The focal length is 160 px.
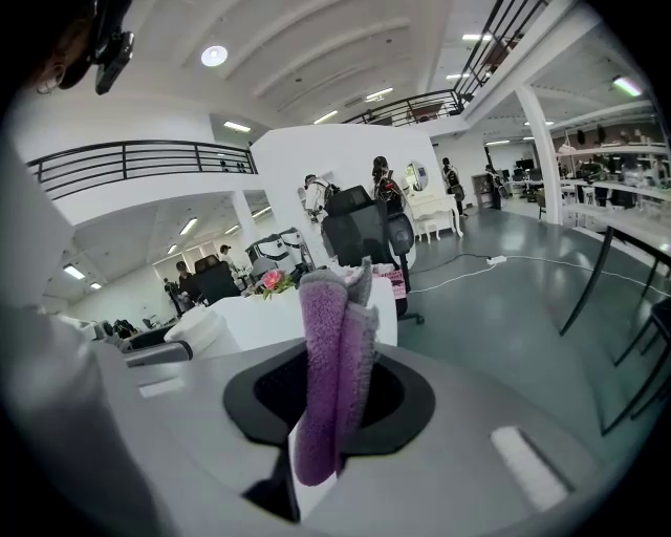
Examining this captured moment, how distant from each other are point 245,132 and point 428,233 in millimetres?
7119

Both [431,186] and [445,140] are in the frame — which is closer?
[431,186]

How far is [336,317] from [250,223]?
3.851m

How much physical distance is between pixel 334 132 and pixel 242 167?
2614 millimetres

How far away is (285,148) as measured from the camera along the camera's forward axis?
125.53 inches

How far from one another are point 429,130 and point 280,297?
534.8 cm

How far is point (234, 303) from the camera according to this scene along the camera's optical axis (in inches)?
32.48

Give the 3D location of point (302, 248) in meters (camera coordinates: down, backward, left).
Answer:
(-0.304, -3.541, 0.709)

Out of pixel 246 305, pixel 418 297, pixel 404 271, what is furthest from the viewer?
pixel 418 297

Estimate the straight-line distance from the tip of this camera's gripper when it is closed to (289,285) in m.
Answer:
0.468

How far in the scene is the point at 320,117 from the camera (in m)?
5.525

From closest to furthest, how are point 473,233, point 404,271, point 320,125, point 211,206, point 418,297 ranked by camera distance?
point 404,271
point 418,297
point 473,233
point 320,125
point 211,206

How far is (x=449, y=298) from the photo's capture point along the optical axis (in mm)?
1295

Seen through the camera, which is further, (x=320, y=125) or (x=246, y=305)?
(x=320, y=125)

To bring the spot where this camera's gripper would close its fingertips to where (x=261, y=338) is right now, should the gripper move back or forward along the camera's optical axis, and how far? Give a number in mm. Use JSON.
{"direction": "forward", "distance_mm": 324}

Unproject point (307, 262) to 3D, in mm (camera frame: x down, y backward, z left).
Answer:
(28, -3555, 590)

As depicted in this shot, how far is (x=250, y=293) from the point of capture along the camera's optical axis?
71.5cm

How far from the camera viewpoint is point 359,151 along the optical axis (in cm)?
276.2

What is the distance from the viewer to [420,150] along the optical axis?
8.047 ft

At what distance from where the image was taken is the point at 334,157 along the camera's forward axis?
2.930 meters

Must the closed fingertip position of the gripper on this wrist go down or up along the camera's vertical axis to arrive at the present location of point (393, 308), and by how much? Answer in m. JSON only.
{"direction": "down", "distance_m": 0.064}

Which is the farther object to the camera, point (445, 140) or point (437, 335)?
point (445, 140)

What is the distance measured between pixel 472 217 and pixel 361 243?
422.2cm

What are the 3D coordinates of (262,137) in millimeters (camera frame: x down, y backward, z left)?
(-3200, -3292, 1841)

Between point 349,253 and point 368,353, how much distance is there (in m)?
1.168

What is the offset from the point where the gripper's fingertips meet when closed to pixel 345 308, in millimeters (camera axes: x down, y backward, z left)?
(-26, 19, -14)

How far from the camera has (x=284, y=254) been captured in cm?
314.9
